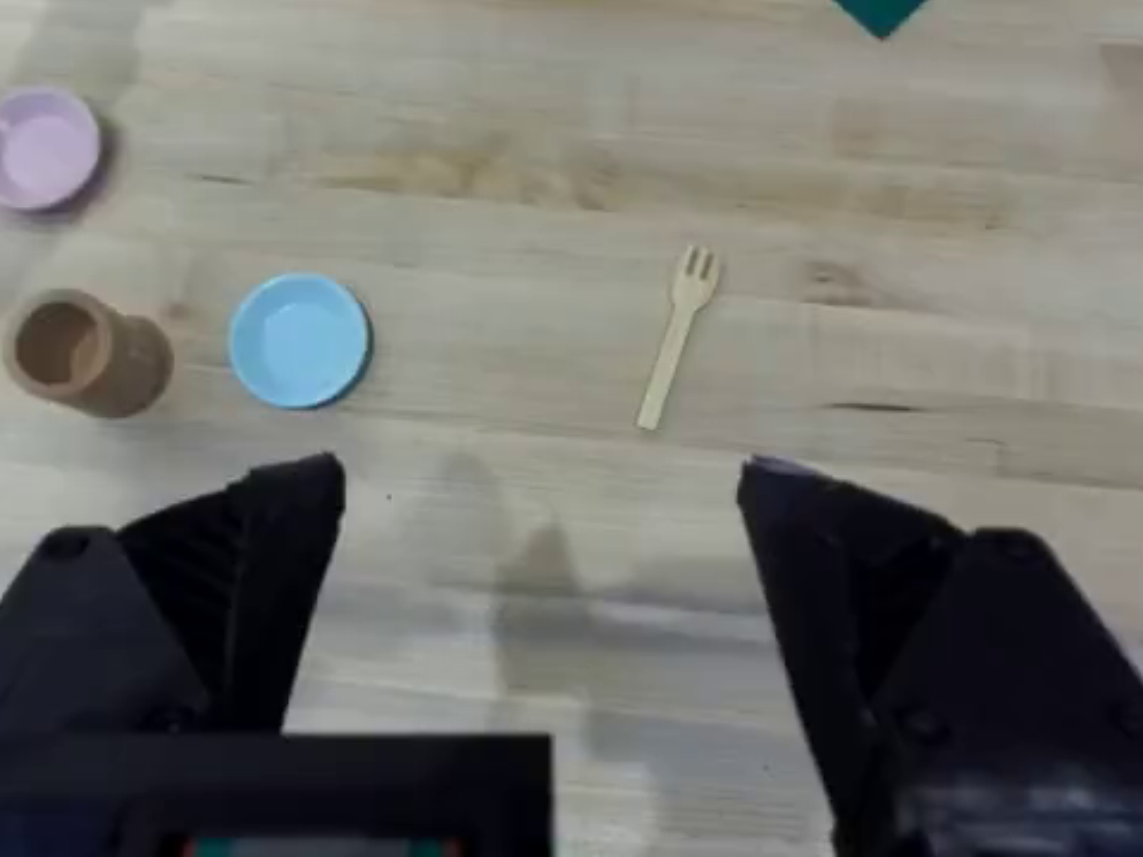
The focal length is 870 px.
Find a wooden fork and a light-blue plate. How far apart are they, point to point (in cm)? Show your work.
Wooden fork: at (700, 270), depth ≈ 50.3 cm
Light-blue plate: at (301, 340), depth ≈ 49.9 cm
Gap in the image plane ≈ 23.2 cm
Depth gap = 50.3 - 49.9 = 0.4 cm
Total distance = √(gap in the image plane² + depth gap²) = √(23.2² + 0.4²) = 23.2 cm
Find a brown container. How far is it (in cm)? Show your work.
Location: (84, 354)
Edges: (71, 405), (104, 306)
Size in the image = √((104 - 71)² + (405 - 306)²) = 104 px
Real size ≈ 5.4 cm
Distance from the camera = focal length × real size / size in the image = 870 × 5.4 / 104 = 45.2 cm
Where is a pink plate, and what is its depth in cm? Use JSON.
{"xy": [36, 139], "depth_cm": 52.5}
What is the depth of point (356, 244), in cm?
51.4
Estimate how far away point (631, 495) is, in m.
0.483
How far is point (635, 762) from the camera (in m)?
0.458
